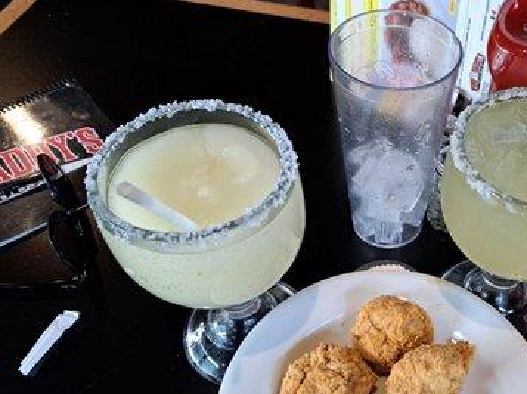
Query: Jaw opening for the glass of ice water @ (393, 117)? Reply in plain English.
Result: Somewhere near 3.1 inches.
Query: the salt-rimmed glass @ (216, 250), width
Reply in plain English.
Result: It measures about 4.6 inches.
Query: The salt-rimmed glass @ (216, 250) is how far from the camera? Reply in plain English.
Result: Estimated at 24.3 inches.
Query: how long the glass of ice water @ (393, 117) in real life
Reply in plain English.
Result: Roughly 6.6 inches at its longest.
Query: Work out how far the salt-rimmed glass @ (216, 250) is from the glass of ice water @ (393, 117). Reply in plain English.
Result: My estimate is 6.8 inches.
Query: what depth is the glass of ice water @ (393, 117) at
Reply in plain English.
Result: That's 28.3 inches.
